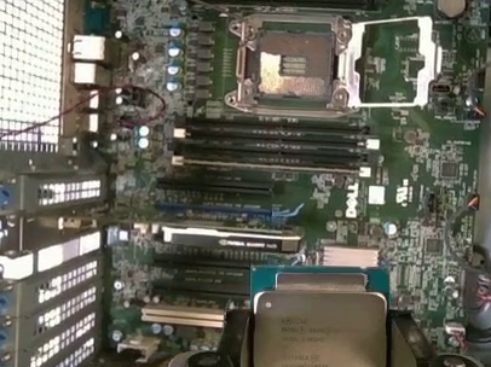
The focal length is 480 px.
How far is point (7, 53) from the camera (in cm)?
27.9
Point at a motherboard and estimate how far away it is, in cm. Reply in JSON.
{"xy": [294, 112], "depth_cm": 36.6}
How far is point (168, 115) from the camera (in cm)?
37.2
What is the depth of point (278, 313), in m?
0.16
